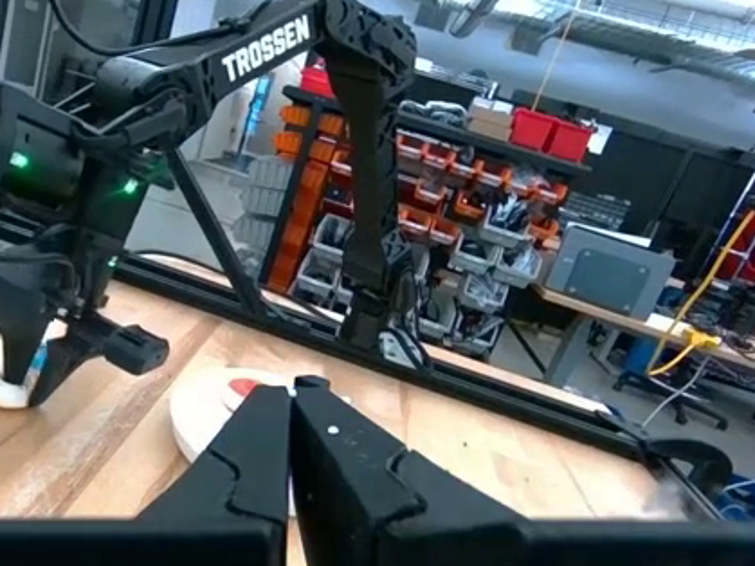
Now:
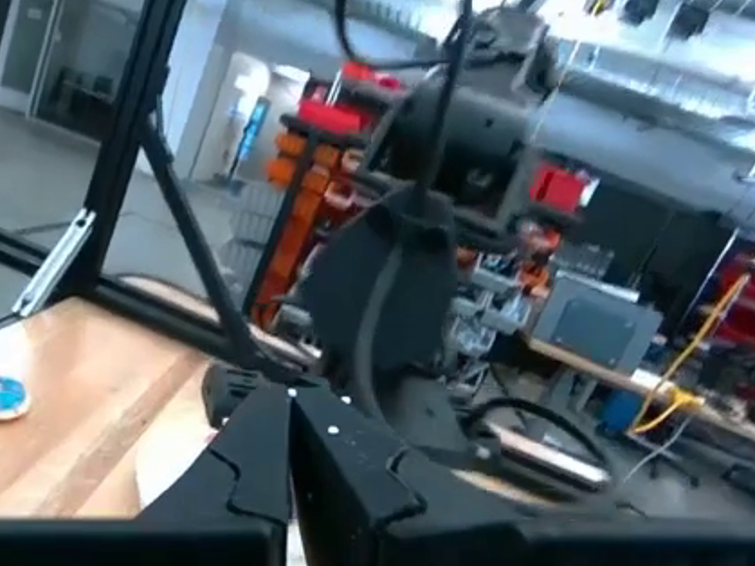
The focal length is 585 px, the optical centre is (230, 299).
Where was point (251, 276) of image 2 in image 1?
[265, 249]
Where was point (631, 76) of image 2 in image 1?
[641, 17]
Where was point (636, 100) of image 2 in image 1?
[648, 41]
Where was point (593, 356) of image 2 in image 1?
[607, 303]
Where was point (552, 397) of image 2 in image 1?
[569, 347]
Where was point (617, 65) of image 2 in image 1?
[625, 7]
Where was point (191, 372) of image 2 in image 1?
[210, 333]
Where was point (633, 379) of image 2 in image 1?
[648, 324]
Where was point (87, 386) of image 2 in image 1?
hidden
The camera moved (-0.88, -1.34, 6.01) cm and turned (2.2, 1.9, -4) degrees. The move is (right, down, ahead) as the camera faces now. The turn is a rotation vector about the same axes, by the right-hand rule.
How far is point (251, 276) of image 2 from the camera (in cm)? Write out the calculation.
In image 1: (265, 249)
Lens distortion: small
With the camera's turn undone = (265, 249) rotated by (-2.2, -1.9, 4) degrees = (248, 273)
Parallax in x = 248 − 251 = -3 px, too small to triangulate
Depth ≈ 255.2 cm
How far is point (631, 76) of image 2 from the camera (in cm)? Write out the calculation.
In image 1: (641, 17)
Lens distortion: small
With the camera's turn undone = (641, 17) rotated by (-2.2, -1.9, 4) degrees = (623, 77)
Parallax in x = 623 − 631 = -8 px, too small to triangulate
Depth ≈ 378.9 cm
